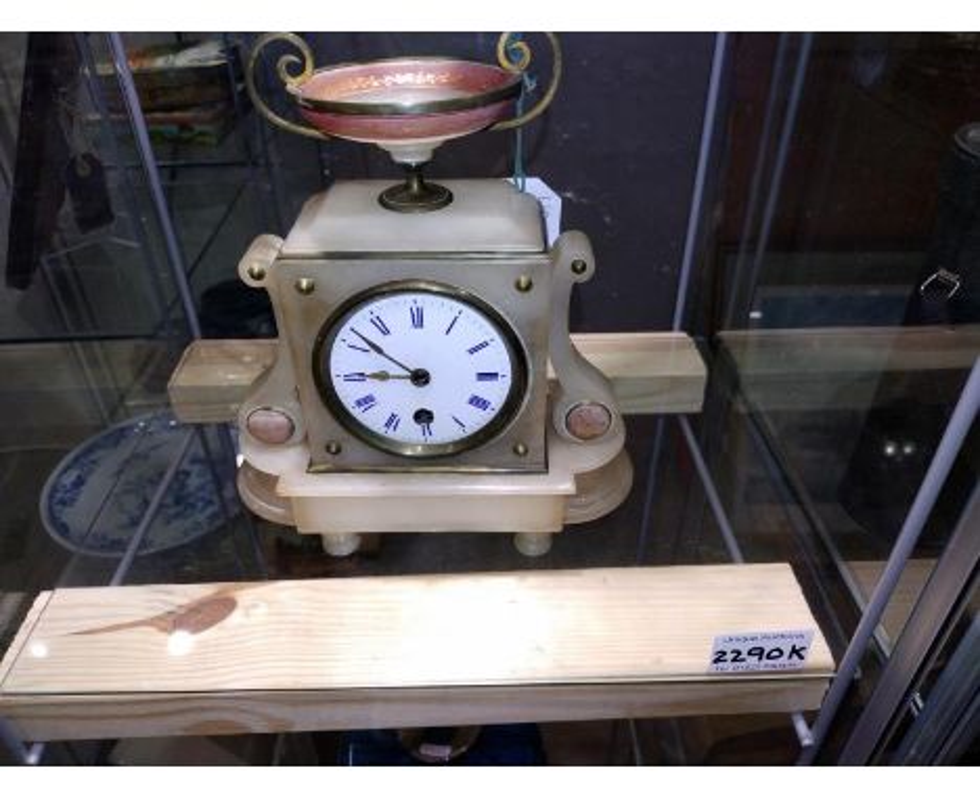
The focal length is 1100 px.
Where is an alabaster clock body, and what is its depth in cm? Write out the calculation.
Position in the image: (428, 373)
Endpoints: (248, 252), (616, 503)
Apparent size = √((616 − 248)² + (503 − 252)²) = 445 px
Actual size ≈ 22.1 cm
Distance from the camera = focal length × actual size ÷ apparent size = 1100 × 22.1 ÷ 445 = 54.6 cm
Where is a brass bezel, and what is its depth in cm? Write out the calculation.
Position in the image: (405, 447)
Endpoints: (313, 352), (526, 388)
Apparent size = √((526 − 313)² + (388 − 352)²) = 216 px
Actual size ≈ 10.7 cm
Distance from the camera = focal length × actual size ÷ apparent size = 1100 × 10.7 ÷ 216 = 54.5 cm
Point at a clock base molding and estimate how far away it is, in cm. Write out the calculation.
Position in the image: (444, 499)
Endpoints: (252, 507), (629, 491)
Apparent size = √((629 − 252)² + (507 − 491)²) = 377 px
Actual size ≈ 19.7 cm
Distance from the camera = focal length × actual size ÷ apparent size = 1100 × 19.7 ÷ 377 = 57.5 cm
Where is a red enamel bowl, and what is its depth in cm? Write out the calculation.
Position in the image: (407, 99)
Endpoints: (298, 103), (520, 91)
Apparent size = √((520 − 298)² + (103 − 91)²) = 222 px
Actual size ≈ 10.0 cm
Distance from the camera = focal length × actual size ÷ apparent size = 1100 × 10.0 ÷ 222 = 49.5 cm
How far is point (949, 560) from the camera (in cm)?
46.6
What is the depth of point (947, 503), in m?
0.46
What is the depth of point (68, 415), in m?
0.68
